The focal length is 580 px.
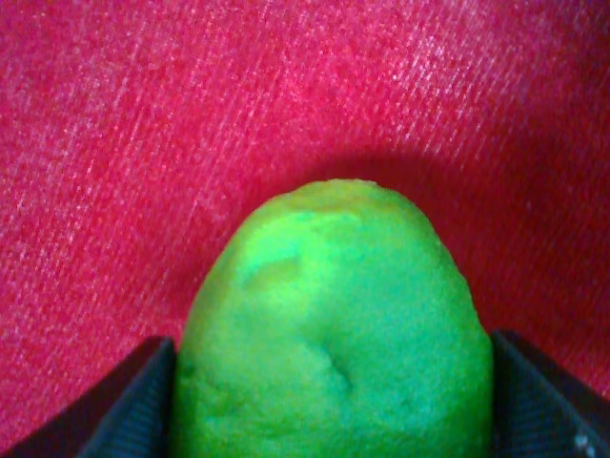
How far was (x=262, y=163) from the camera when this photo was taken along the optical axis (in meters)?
0.14

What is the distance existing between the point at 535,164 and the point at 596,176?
15mm

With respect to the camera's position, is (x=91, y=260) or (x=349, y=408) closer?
(x=349, y=408)

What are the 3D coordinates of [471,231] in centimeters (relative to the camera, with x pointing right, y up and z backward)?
(4.1, -0.1, -14.2)

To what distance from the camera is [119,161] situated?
0.474 ft

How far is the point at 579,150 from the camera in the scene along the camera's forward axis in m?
0.14

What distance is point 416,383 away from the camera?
9.4 centimetres

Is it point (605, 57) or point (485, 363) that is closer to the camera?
point (485, 363)

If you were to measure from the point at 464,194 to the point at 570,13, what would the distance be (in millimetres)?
47

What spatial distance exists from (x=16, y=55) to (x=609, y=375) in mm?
166

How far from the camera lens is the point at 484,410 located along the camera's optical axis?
0.10m

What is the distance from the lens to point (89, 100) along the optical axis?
0.14m

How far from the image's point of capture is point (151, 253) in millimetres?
147

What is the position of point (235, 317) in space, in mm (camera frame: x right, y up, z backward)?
(-12, -15, -98)

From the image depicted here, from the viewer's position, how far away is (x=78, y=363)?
153mm

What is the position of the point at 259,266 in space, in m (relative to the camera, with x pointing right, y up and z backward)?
(-0.008, -0.007, -0.101)

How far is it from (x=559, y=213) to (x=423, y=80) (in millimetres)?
46

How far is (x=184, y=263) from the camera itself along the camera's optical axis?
147mm

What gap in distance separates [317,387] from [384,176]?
0.212 feet

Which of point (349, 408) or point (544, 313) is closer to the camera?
point (349, 408)
